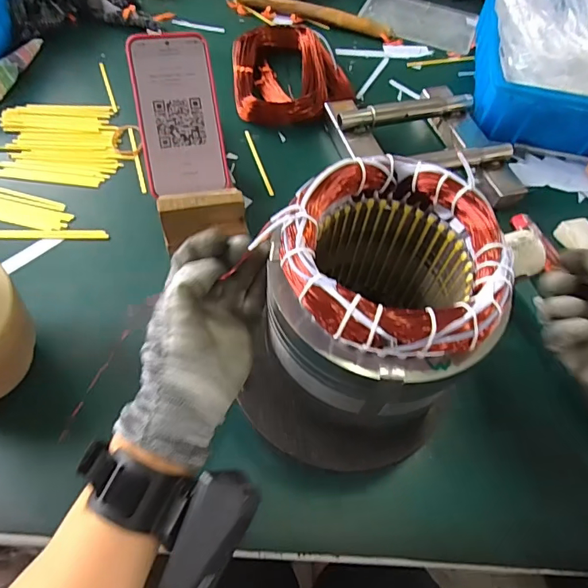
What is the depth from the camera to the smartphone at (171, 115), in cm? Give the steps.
Edges: (164, 32), (191, 193)
True size across the view: about 16.9 cm
Size in pixels = sqrt((191 - 164)^2 + (193 - 32)^2) = 163 px
Focal length: about 450 px
Distance from the camera = focal length * true size / size in pixels = 450 * 16.9 / 163 = 46.7 cm
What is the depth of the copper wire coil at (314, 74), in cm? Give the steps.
Edges: (233, 86), (351, 87)
True size across the view: about 15.8 cm
Size in pixels = sqrt((351 - 233)^2 + (87 - 86)^2) = 118 px
Distance from the camera = focal length * true size / size in pixels = 450 * 15.8 / 118 = 60.3 cm
